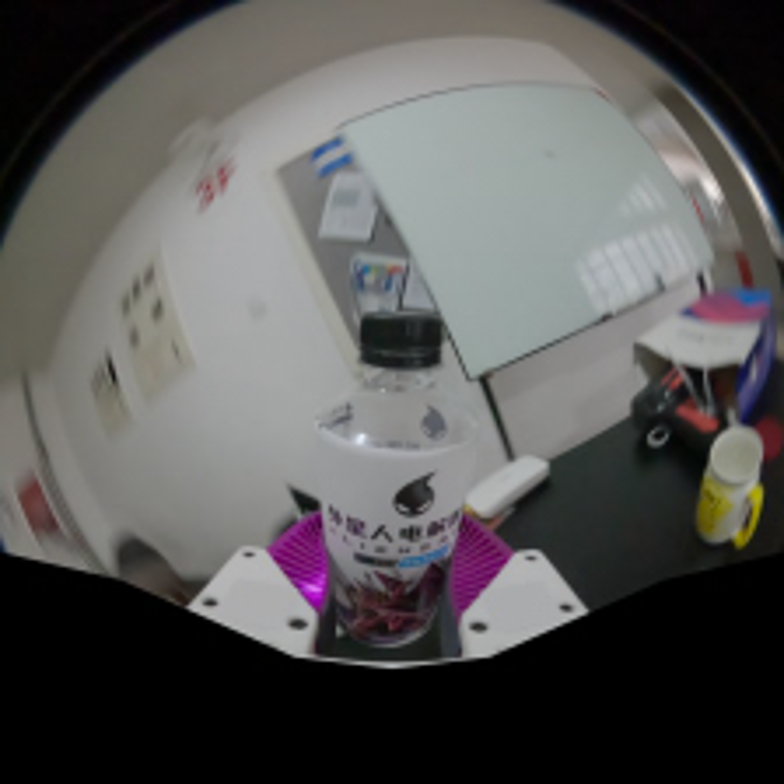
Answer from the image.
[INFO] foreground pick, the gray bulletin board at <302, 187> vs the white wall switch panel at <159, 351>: the gray bulletin board
